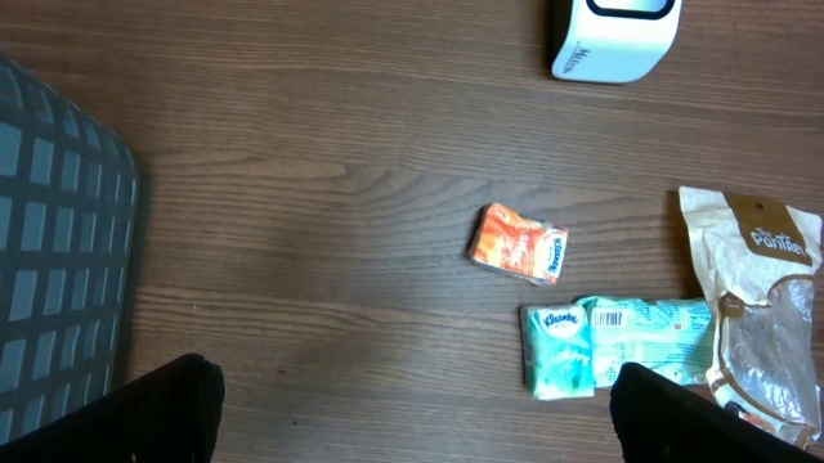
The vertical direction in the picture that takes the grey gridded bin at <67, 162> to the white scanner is up.
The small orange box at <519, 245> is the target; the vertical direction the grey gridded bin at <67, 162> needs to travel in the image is down.
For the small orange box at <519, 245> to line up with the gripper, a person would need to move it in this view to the left.
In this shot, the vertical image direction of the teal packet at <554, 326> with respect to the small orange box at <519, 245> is down.
